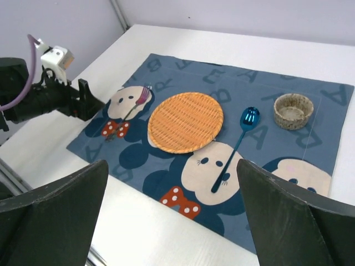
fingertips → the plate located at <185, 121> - 378 mm
